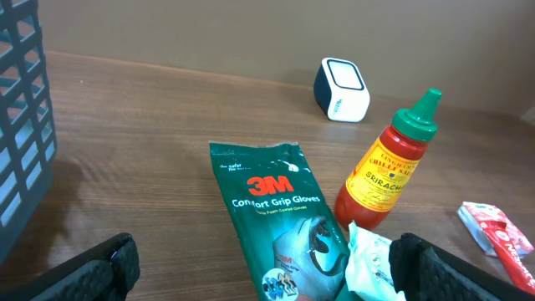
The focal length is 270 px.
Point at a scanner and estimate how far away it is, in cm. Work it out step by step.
Position in the image: (342, 89)
Endpoints: (313, 87), (369, 93)
Apparent size = √((369 - 313)² + (93 - 87)²) = 56 px
Real size ≈ 11.6 cm
Depth = focal length · real size / apparent size = 270 · 11.6 / 56 = 55.9 cm
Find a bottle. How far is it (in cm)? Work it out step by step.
Position in the image: (386, 174)
Endpoints: (344, 227), (440, 98)
Apparent size = √((440 - 344)² + (227 - 98)²) = 161 px
Real size ≈ 17.8 cm
Depth = focal length · real size / apparent size = 270 · 17.8 / 161 = 29.9 cm
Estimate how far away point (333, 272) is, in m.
0.268
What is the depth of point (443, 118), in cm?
70.0
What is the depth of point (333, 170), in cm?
42.1
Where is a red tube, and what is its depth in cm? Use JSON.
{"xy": [495, 232], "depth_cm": 35.2}
